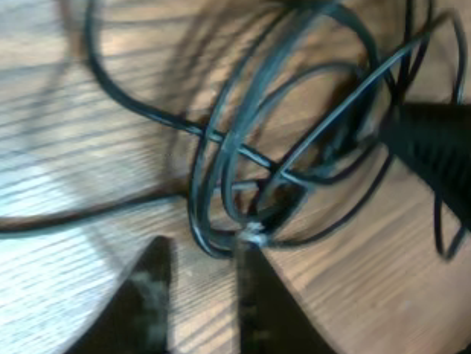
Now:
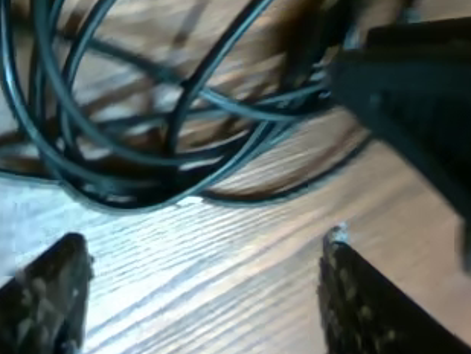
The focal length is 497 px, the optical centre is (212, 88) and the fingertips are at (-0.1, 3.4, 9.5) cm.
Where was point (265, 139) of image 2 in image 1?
[304, 200]
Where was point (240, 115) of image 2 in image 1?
[294, 183]
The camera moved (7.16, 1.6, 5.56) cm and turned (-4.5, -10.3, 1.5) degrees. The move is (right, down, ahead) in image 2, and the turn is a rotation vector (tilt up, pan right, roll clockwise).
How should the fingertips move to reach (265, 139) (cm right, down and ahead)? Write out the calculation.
Match in image 1: (304, 200)
Lens distortion: small
Corrected for the turn = (304, 200) rotated by (4.5, 10.3, -1.5) degrees = (401, 160)
Parallax in x = 401 − 265 = 136 px
Pixels from centre = 401 − 212 = 189 px
Depth = (focal length × move right − pixels from centre × move ahead) / parallax = (497 × 7.16 − 189 × 5.56) / 136 = (3558.52 − 1050.84) / 136 = 2507.68 / 136 = 18.4 cm
Right of the camera = (x − centre x) × depth / focal length = (265 − 212) × 18.4 / 497 = 2.0 cm
Down from the camera = (y − centre y) × depth / focal length = (139 − 88) × 18.4 / 497 = 1.9 cm
Offset = (right, down, depth) − fingertips = (2.0, 1.9, 18.4) − (-0.1, 3.4, 9.5) = (2.1, -1.5, 8.9) cm
Between the fingers? no
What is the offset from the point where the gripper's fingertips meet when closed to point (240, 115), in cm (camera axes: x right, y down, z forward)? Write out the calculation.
Match in image 1: (294, 183)
Lens distortion: small
Corrected for the turn = (294, 183) rotated by (4.5, 10.3, -1.5) degrees = (390, 143)
Parallax in x = 390 − 240 = 150 px
Pixels from centre = 390 − 212 = 178 px
Depth = (focal length × move right − pixels from centre × move ahead) / parallax = (497 × 7.16 − 178 × 5.56) / 150 = (3558.52 − 989.68) / 150 = 2568.84 / 150 = 17.1 cm
Right of the camera = (x − centre x) × depth / focal length = (240 − 212) × 17.1 / 497 = 1.0 cm
Down from the camera = (y − centre y) × depth / focal length = (115 − 88) × 17.1 / 497 = 0.9 cm
Offset = (right, down, depth) − fingertips = (1.0, 0.9, 17.1) − (-0.1, 3.4, 9.5) = (1.1, -2.5, 7.6) cm
Between the fingers? no
